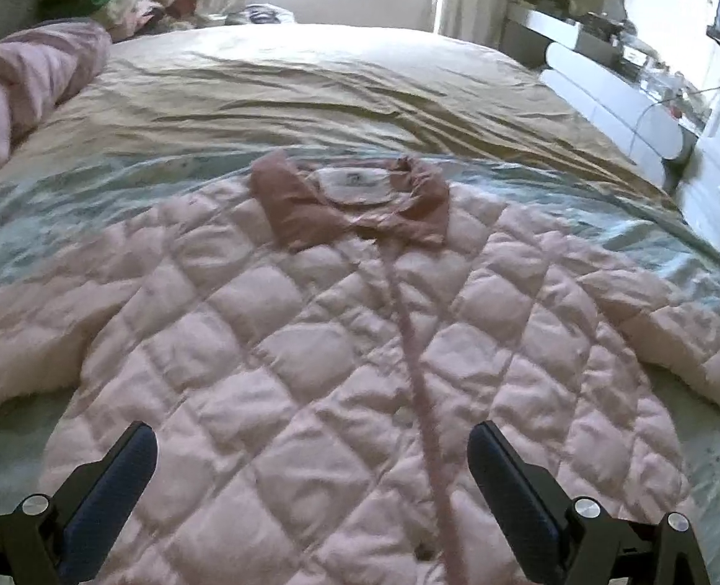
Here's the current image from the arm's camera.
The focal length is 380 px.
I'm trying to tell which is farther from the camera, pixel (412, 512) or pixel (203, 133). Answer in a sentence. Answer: Between pixel (412, 512) and pixel (203, 133), the object deeper in the scene is pixel (203, 133).
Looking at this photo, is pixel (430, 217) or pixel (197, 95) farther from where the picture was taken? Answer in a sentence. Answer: Measured from the camera, the farther of pixel (430, 217) and pixel (197, 95) is pixel (197, 95).
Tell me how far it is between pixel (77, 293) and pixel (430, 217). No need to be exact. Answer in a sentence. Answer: The actual distance between pixel (77, 293) and pixel (430, 217) is close to 37 centimeters.
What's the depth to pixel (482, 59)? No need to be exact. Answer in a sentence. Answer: As far as I can tell, pixel (482, 59) is 115 centimeters from the camera.
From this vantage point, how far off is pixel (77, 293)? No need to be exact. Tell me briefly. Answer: The scene depth at pixel (77, 293) is 29 centimeters.
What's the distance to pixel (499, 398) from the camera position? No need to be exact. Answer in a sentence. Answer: Seen from the camera, pixel (499, 398) lies at a depth of 28 centimeters.
